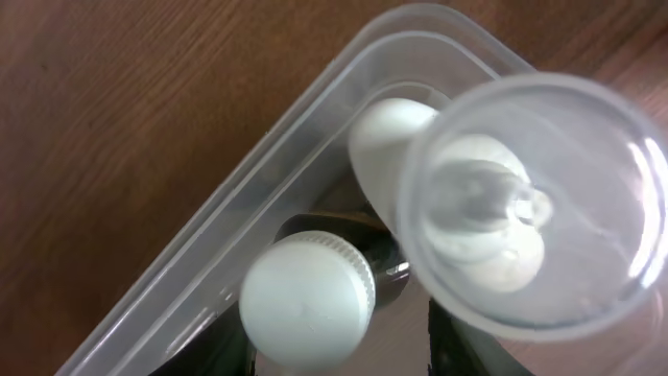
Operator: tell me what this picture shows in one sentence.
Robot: a close view from above of a clear plastic bin on a brown wood-grain surface, holding a dark bottle with a white cap and some smooth white objects, with a clear round plastic piece in front and dark gripper fingers at the bottom edge.
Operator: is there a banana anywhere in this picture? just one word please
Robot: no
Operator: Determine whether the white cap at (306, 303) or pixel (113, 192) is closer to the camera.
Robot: the white cap at (306, 303)
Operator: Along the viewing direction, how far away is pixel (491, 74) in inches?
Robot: 7.0 in
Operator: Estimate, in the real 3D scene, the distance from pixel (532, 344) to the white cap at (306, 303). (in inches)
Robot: 6.6 in
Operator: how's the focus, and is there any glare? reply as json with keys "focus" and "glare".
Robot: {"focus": "a bit soft overall", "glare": true}
